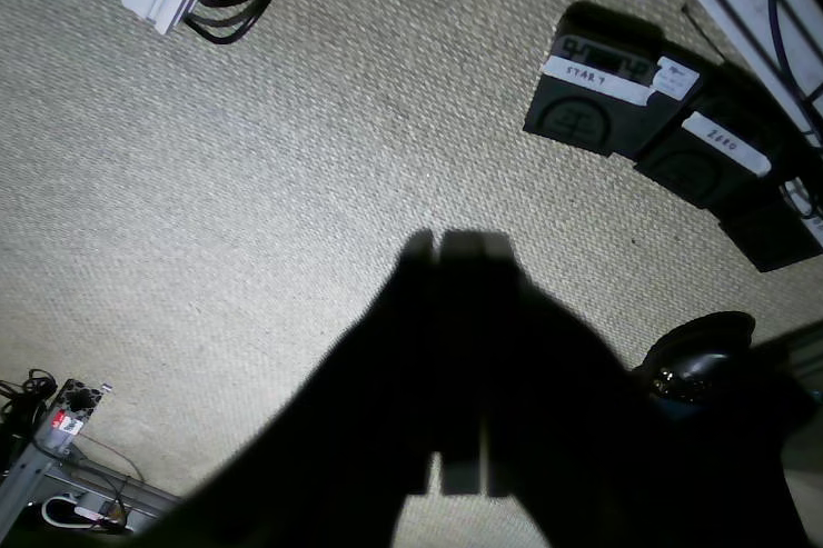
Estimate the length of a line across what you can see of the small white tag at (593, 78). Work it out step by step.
Actual size ≈ 9.2 cm
Edges: (546, 63), (647, 97)
Apparent size = √((647 - 546)² + (97 - 63)²) = 107 px
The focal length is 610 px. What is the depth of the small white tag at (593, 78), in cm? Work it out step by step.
Depth = focal length · actual size / apparent size = 610 · 9.2 / 107 = 52.4 cm
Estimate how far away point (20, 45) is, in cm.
62.2
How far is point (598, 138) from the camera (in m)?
0.572
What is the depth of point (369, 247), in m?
0.751
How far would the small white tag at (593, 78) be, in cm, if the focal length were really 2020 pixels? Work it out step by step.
Depth = focal length · actual size / apparent size = 2020 · 9.2 / 107 = 173.7 cm
